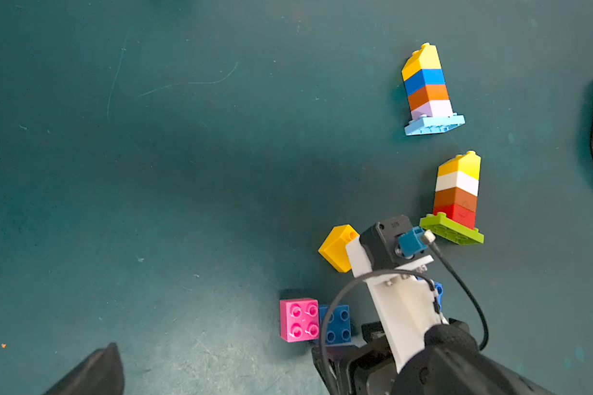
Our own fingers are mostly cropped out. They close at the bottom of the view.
### If I wanted my jaws lined up with the pink square lego brick at pixel 298,310, how far would I slide sideways?
right: 2.0cm

### If the gripper moves 21cm in the direction it points, is it still short of the yellow brick at pixel 423,59, or not?
yes

### Does the TCP fall short of the pink square lego brick at pixel 298,310 after 7cm along its heading?
yes

### Find how much the yellow brick at pixel 423,59 is above or below the end effector axis, per the wrist camera.
up: 4.5cm

### Is the yellow brick at pixel 423,59 located at the right of the gripper, in this picture?
yes

